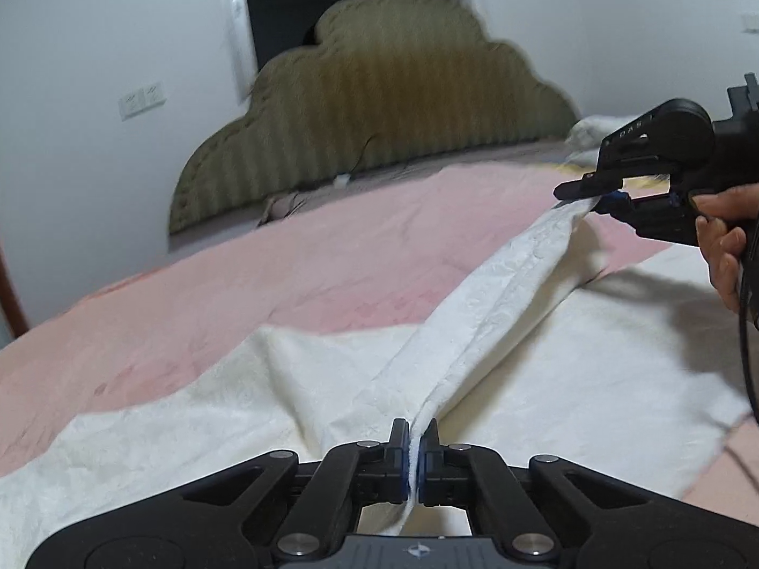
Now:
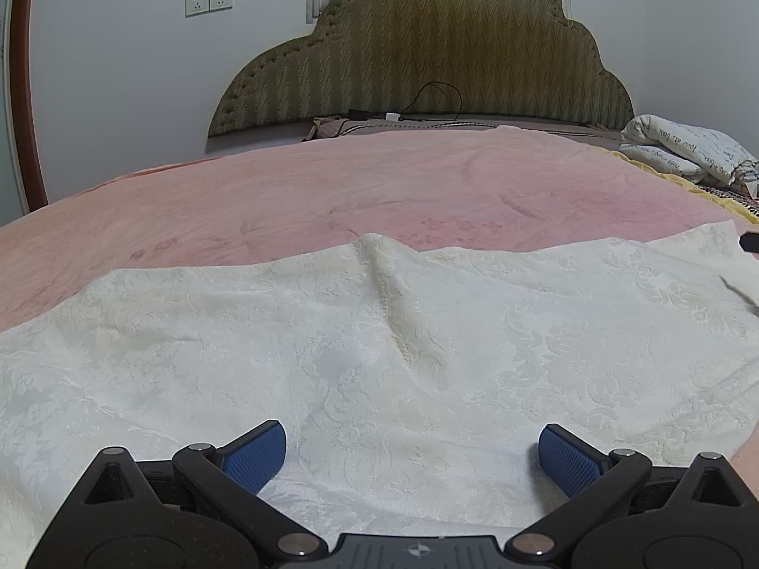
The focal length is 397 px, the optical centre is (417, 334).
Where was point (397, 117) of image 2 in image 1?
[346, 178]
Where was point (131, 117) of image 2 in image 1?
[92, 227]
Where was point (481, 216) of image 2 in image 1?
[418, 285]
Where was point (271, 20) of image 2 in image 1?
[206, 106]
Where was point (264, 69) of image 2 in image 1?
[208, 158]
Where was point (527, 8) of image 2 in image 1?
[450, 40]
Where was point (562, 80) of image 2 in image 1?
[500, 102]
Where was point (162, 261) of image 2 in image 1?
[122, 394]
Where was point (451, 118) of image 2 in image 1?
[400, 168]
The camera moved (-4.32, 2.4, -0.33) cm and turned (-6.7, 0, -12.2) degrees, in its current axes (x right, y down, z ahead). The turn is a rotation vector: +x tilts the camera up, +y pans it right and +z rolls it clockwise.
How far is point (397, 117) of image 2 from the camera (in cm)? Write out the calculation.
In image 1: (346, 178)
Lens distortion: too large to triangulate
Estimated depth ≈ 127.7 cm
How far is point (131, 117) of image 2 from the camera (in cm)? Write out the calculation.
In image 1: (92, 227)
Lens distortion: too large to triangulate
Estimated depth ≈ 98.4 cm
